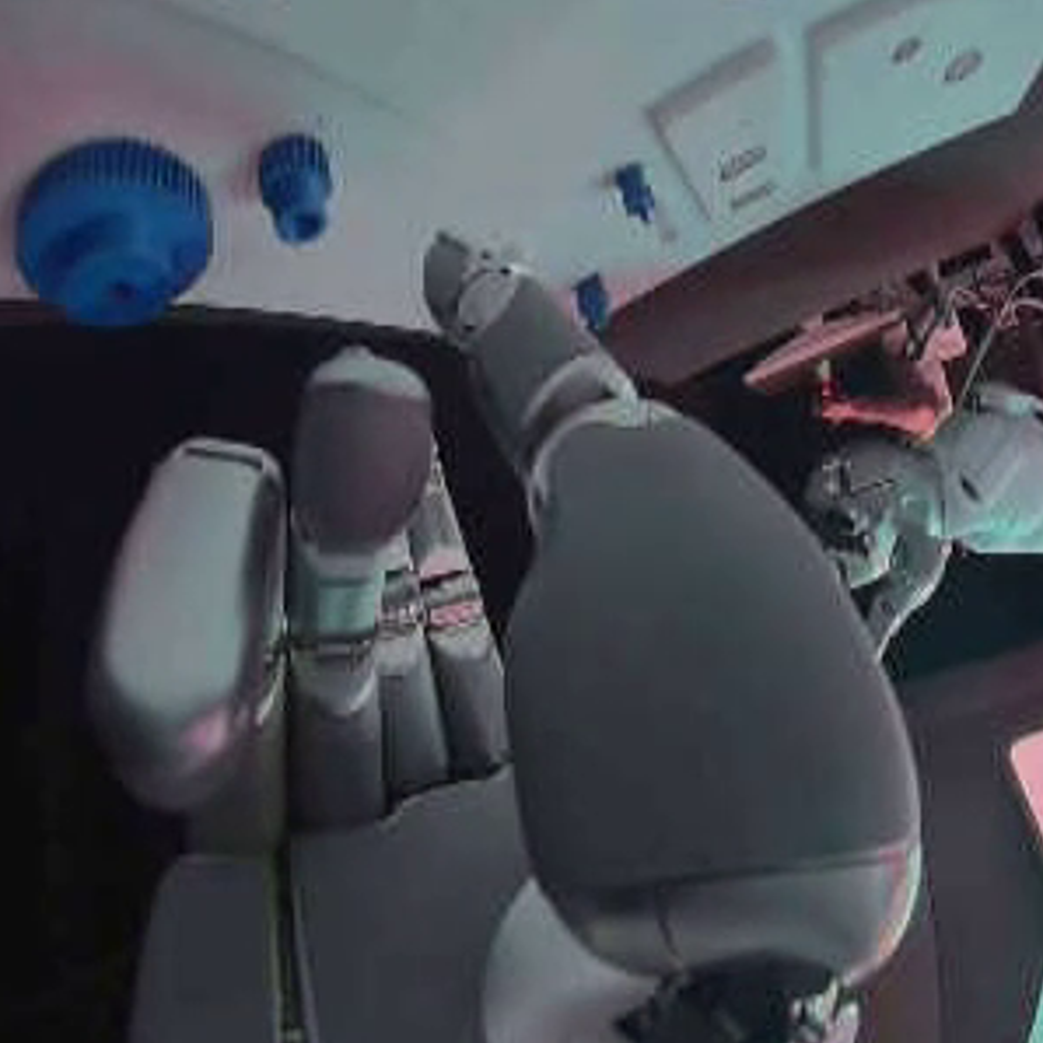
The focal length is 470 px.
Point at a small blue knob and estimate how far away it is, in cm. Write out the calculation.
Location: (292, 187)
Edges: (295, 134), (295, 243)
Apparent span = 243 - 134 = 109 px
Real span ≈ 2.7 cm
Depth = focal length · real span / apparent span = 470 · 2.7 / 109 = 11.6 cm
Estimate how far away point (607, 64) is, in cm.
12.7
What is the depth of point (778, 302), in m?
0.47
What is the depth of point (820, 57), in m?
0.13
